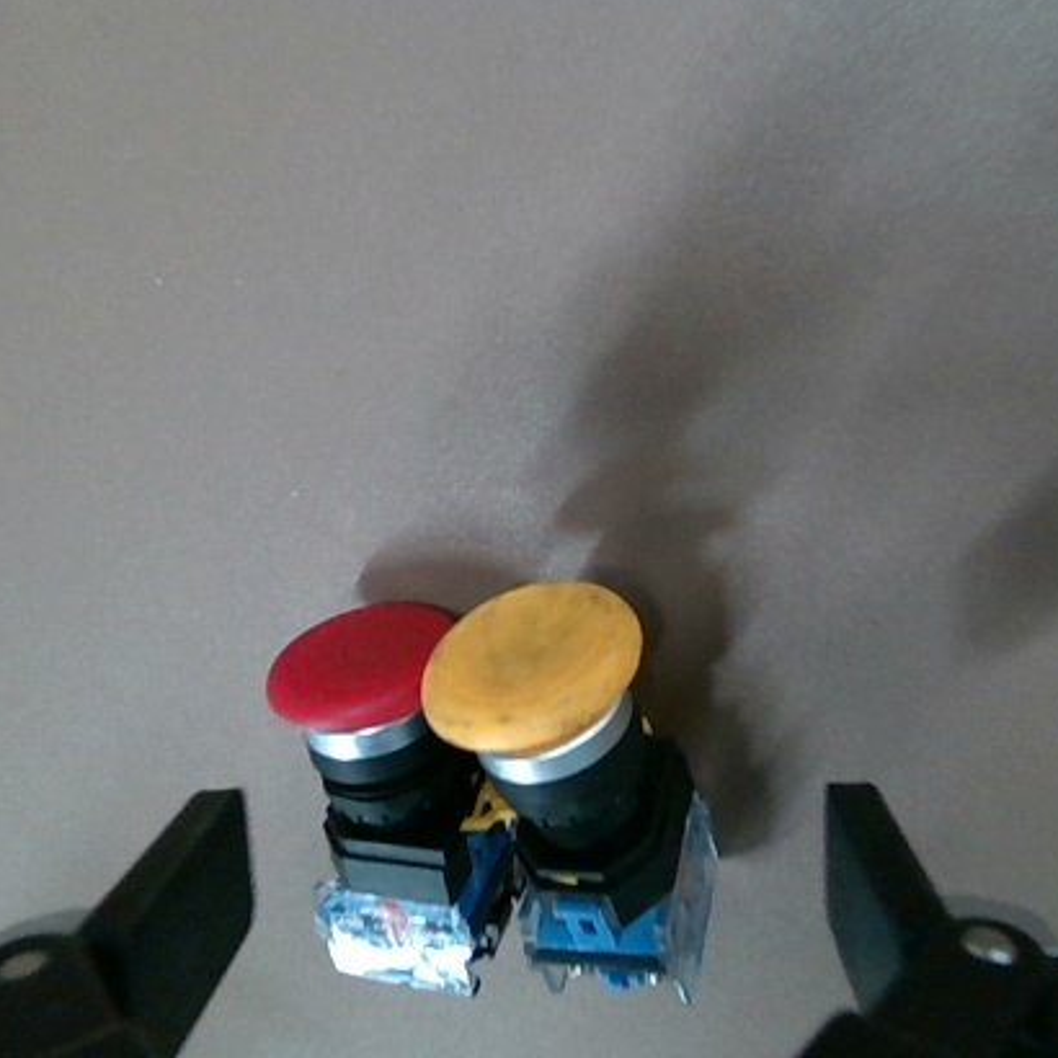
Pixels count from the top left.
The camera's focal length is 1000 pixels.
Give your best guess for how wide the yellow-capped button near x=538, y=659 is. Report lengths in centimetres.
About 3.9 centimetres, judging by the image.
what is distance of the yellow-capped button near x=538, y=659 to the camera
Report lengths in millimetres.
Approximately 170 millimetres.
